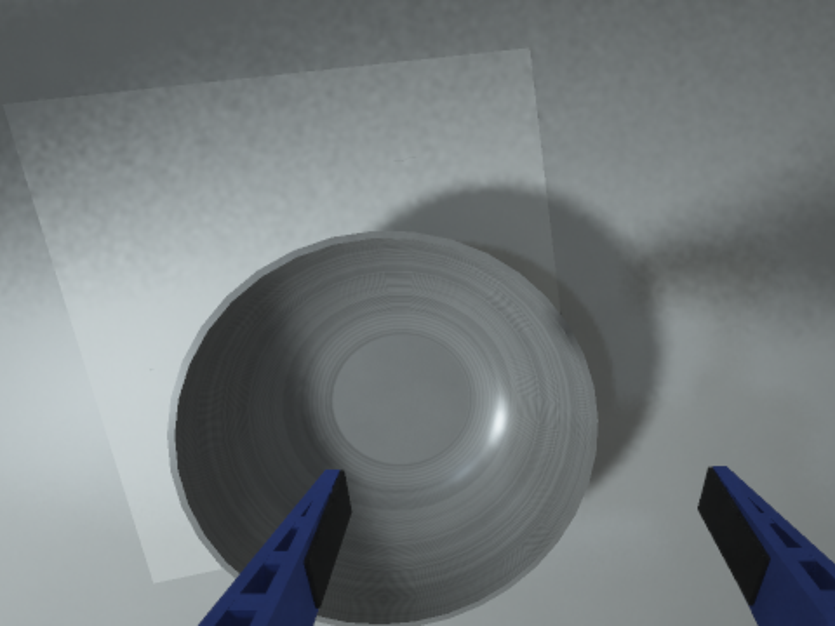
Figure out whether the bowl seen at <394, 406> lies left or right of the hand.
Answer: left
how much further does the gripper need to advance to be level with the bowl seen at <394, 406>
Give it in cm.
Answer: 12.2 cm along the approach axis.
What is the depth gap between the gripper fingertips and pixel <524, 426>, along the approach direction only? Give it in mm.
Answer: Approx. 114 mm.
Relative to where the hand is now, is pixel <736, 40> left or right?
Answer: That's right.
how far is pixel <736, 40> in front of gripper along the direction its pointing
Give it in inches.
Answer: About 8.0 in along the axis.
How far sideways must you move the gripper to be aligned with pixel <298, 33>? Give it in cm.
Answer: That's 10.5 cm left.
